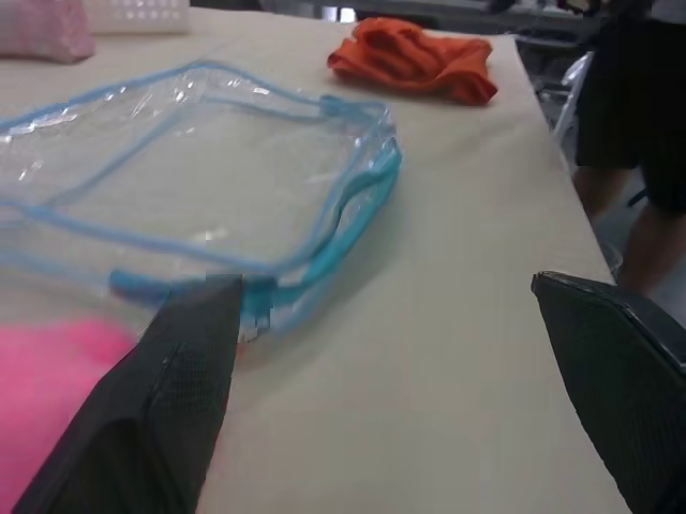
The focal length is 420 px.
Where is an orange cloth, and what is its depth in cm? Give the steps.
Position in the image: (391, 54)
Endpoints: (343, 43), (488, 74)
Apparent size = √((488 - 343)² + (74 - 43)²) = 148 px
Actual size ≈ 16.0 cm
Distance = focal length · actual size / apparent size = 420 · 16.0 / 148 = 45.4 cm
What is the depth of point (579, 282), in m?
0.09
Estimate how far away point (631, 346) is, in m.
0.07
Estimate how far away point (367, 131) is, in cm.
33.7
